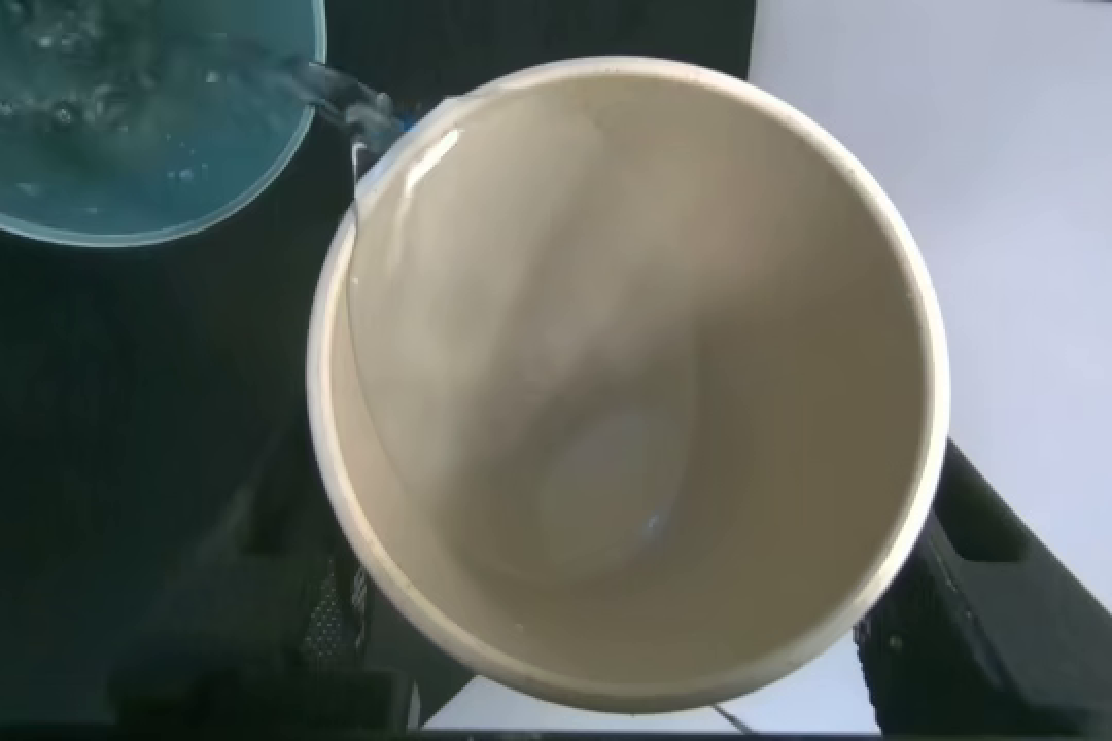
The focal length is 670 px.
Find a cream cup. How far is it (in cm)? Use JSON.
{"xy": [631, 371], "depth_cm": 12.0}
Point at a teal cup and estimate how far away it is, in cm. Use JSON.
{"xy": [83, 103], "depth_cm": 16.7}
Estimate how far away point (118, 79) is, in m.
0.168
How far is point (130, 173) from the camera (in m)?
0.139
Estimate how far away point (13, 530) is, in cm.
21.5
